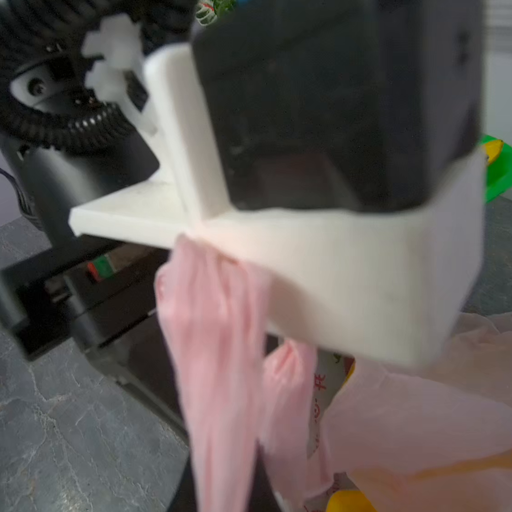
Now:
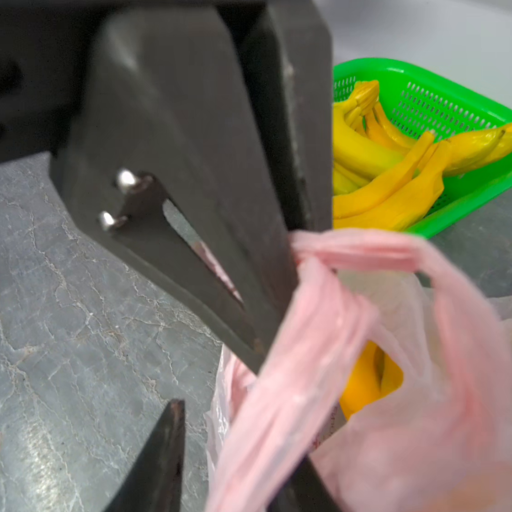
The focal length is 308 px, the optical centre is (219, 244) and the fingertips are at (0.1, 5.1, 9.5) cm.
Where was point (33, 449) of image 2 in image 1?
[62, 491]
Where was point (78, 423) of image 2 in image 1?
[102, 464]
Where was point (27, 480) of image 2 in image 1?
out of view
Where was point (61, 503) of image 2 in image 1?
out of view
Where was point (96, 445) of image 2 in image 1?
[118, 485]
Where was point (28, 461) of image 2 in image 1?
[58, 503]
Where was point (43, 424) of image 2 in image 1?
[71, 467]
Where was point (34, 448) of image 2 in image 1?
[63, 490]
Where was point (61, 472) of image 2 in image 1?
out of view
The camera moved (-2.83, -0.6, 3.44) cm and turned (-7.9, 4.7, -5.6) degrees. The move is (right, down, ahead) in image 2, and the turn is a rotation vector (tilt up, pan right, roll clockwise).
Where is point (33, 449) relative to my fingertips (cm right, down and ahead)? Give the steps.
In image 1: (62, 491)
Lens distortion: small, but non-square pixels can throw off triangulation
Depth by eye ≈ 26.2 cm
Right of the camera ≈ -15.9 cm
Down from the camera ≈ 16.3 cm
From the fingertips = (right, down, depth) - fingertips = (-15.9, 16.3, 26.2) - (0.1, 5.1, 9.5) = (-16.0, 11.2, 16.7) cm
Is that point where the fingertips would close? no
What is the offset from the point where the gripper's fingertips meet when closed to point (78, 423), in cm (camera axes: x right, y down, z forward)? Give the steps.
In image 1: (102, 464)
Lens distortion: small, but non-square pixels can throw off triangulation
Depth by eye ≈ 27.1 cm
Right of the camera ≈ -12.5 cm
Down from the camera ≈ 14.7 cm
From the fingertips = (right, down, depth) - fingertips = (-12.5, 14.7, 27.1) - (0.1, 5.1, 9.5) = (-12.6, 9.6, 17.6) cm
Is that point where the fingertips would close? no
